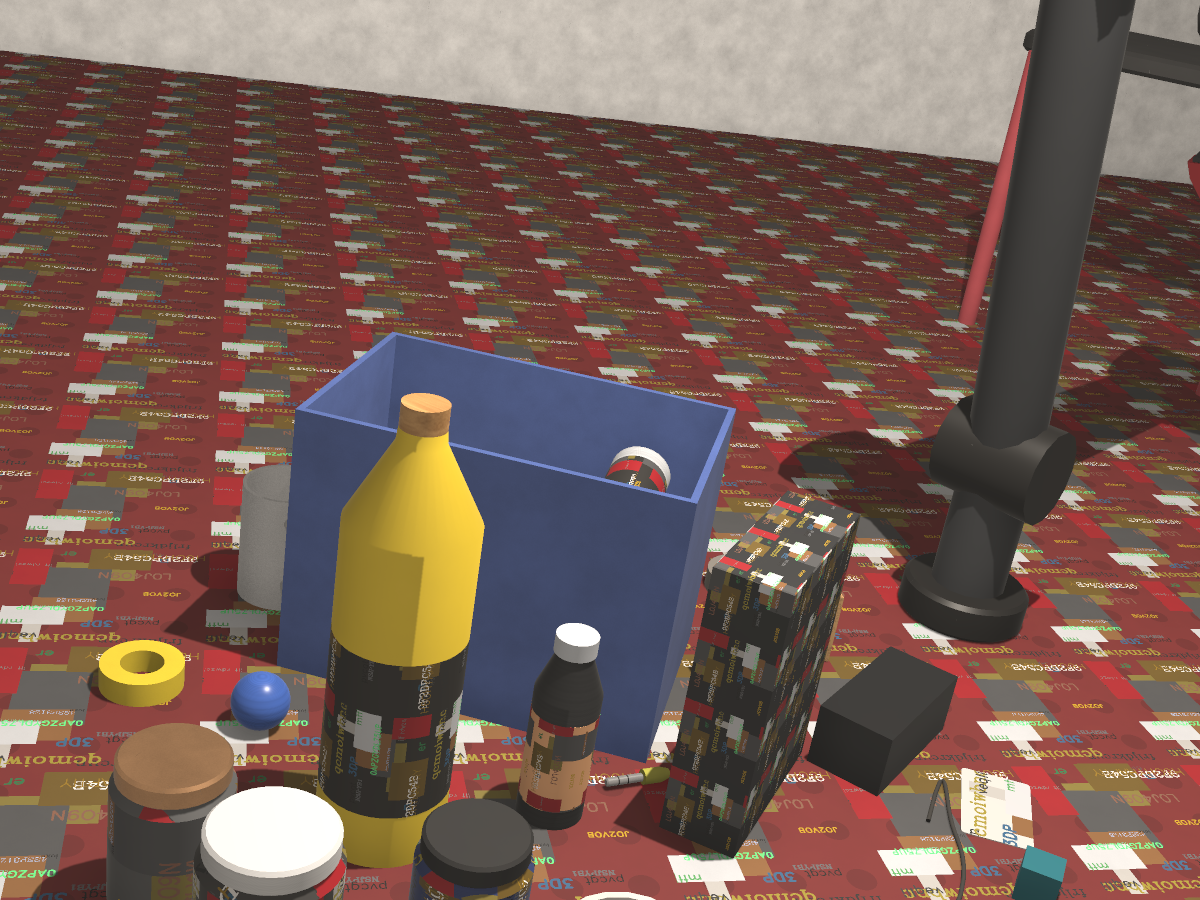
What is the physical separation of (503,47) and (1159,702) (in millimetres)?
2502

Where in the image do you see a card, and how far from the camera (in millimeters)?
(996, 809), 1093 millimeters

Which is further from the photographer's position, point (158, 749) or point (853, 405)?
point (853, 405)

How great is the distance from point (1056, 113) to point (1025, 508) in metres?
0.353

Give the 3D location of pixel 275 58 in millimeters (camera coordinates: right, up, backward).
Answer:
(-742, 895, -3269)

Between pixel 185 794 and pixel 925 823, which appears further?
pixel 925 823

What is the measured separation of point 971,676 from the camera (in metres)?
1.274

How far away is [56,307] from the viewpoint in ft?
5.788

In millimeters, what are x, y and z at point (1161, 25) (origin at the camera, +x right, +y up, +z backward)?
(1454, 1100, -3702)

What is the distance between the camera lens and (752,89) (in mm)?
3540

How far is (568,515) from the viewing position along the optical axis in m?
1.020

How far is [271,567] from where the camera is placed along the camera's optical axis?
1183 mm

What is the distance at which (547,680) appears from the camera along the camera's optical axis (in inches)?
37.74

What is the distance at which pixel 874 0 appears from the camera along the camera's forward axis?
3.511m

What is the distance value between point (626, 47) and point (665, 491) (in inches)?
97.61

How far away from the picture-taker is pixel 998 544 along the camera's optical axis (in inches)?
51.85

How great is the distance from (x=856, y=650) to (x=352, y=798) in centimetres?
54.1

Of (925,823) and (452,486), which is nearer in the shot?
(452,486)
